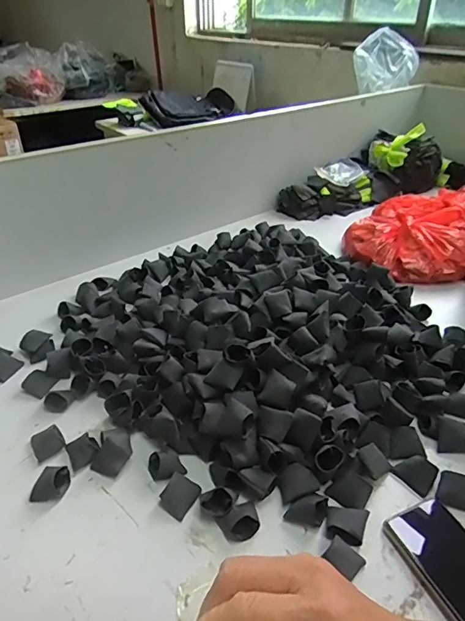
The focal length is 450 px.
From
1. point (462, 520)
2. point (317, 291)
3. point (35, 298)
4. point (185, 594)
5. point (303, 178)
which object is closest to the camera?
point (185, 594)

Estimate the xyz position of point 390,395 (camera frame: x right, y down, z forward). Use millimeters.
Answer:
(207, 111, 594)

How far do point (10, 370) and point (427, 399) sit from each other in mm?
602

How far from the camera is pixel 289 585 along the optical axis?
0.696 feet

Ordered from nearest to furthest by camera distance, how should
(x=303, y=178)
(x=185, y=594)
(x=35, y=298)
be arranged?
(x=185, y=594) < (x=35, y=298) < (x=303, y=178)

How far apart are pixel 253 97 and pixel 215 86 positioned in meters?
0.212

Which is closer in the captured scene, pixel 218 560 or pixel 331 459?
pixel 218 560

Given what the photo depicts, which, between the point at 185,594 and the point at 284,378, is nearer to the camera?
the point at 185,594

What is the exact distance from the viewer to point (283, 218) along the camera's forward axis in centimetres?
112.2

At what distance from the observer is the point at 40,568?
45.2 cm

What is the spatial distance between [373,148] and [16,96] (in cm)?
192.8

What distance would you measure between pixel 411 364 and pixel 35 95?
95.49 inches

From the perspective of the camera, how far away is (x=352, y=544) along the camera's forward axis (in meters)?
0.464

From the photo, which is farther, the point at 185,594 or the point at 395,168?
the point at 395,168

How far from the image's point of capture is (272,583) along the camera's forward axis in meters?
0.216

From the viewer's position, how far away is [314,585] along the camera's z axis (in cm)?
20.8

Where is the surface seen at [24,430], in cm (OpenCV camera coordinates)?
(-27.4, 15.8, 59.8)

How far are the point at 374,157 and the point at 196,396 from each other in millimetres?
956

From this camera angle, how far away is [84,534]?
1.580 feet

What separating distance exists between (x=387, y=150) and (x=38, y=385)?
1027 millimetres

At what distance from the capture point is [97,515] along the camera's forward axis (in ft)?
1.637

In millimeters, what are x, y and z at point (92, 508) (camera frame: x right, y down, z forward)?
(-156, 221, 506)

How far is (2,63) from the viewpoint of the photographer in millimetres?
2374
